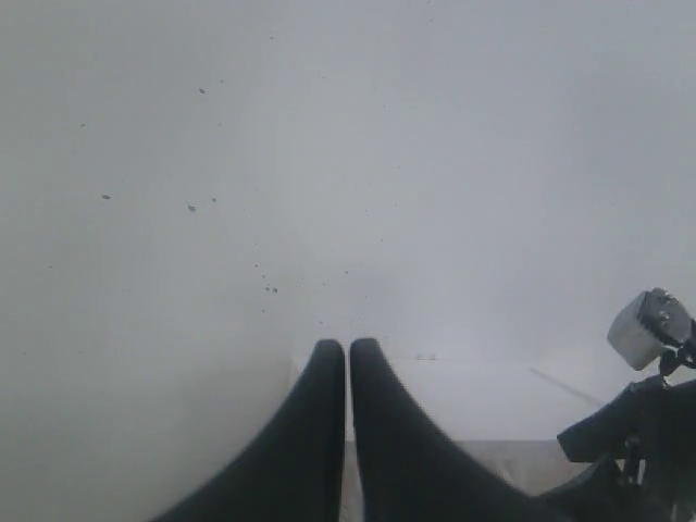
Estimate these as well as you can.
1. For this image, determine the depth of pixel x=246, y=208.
60.4 centimetres
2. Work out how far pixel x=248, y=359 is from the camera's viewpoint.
62.8 centimetres
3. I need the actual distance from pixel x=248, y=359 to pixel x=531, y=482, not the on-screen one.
32.5 centimetres
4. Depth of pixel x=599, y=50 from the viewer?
64.6 centimetres
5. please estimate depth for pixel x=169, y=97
57.3 centimetres
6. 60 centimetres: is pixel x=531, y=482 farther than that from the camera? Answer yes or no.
no
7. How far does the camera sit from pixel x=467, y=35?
61.5 centimetres
